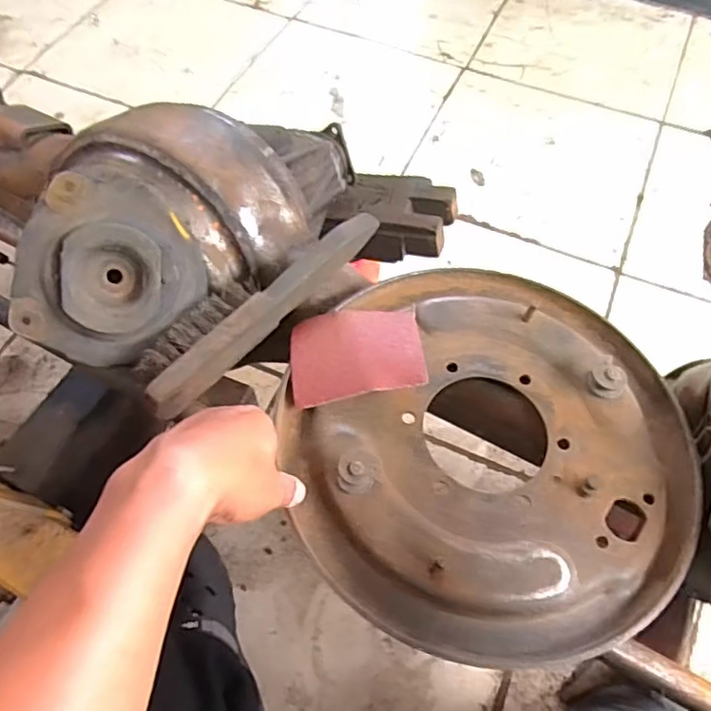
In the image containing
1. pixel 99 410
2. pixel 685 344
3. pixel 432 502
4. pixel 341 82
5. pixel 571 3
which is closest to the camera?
pixel 432 502

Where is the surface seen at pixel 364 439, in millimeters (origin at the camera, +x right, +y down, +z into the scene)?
(6, 60, 428)

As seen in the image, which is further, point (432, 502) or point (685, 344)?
point (685, 344)

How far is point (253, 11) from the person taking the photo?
1249 millimetres

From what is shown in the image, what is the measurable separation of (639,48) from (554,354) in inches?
42.41

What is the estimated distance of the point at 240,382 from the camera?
0.686 metres

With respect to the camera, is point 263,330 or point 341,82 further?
point 341,82

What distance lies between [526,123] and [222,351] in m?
0.915

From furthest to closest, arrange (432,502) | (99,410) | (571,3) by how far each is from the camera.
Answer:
1. (571,3)
2. (99,410)
3. (432,502)

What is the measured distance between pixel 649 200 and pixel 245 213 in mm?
820

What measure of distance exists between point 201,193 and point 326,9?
1.058 meters

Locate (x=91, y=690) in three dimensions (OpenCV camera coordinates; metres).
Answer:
(-0.103, 0.131, 0.235)

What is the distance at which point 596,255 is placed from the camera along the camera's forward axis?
0.982 meters

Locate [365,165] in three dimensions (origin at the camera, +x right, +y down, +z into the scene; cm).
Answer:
(1.8, -34.1, 107.7)

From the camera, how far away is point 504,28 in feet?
4.186

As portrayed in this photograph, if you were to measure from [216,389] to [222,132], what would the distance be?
280 millimetres

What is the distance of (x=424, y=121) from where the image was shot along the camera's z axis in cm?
113.9

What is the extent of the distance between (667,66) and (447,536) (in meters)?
1.216

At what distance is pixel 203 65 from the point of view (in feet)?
3.859

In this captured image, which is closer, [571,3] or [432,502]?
[432,502]

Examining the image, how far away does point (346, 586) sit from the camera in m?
0.385

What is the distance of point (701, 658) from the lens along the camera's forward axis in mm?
682

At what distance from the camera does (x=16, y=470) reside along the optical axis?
0.629 meters
